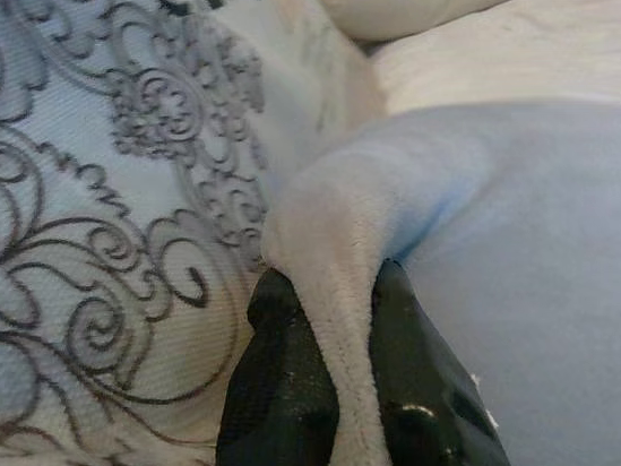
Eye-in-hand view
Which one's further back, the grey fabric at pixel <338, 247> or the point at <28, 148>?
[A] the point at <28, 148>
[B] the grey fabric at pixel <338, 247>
[A]
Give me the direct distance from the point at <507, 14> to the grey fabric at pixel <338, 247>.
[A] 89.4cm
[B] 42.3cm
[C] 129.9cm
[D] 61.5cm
[A]
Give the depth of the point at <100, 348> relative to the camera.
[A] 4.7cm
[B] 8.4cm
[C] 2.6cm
[B]
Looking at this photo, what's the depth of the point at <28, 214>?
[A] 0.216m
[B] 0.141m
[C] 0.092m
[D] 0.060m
[C]
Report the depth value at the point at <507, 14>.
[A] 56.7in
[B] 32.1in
[B]
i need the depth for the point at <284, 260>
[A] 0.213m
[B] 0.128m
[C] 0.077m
[C]
